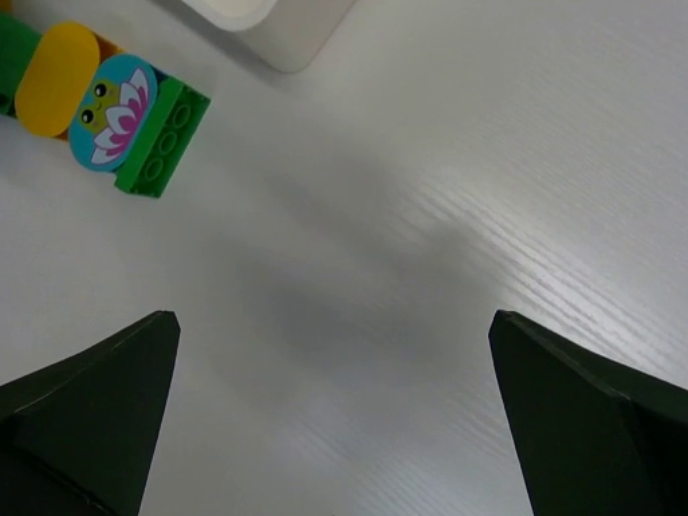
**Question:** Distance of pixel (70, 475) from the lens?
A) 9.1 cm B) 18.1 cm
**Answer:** A

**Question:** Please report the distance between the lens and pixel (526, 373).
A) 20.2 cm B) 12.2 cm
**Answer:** B

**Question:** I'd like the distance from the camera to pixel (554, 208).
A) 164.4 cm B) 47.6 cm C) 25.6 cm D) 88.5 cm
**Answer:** C

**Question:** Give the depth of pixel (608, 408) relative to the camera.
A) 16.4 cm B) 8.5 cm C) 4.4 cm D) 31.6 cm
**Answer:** B

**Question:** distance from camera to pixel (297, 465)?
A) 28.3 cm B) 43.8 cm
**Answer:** A

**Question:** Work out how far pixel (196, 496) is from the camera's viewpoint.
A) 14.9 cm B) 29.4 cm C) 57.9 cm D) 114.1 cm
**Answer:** B

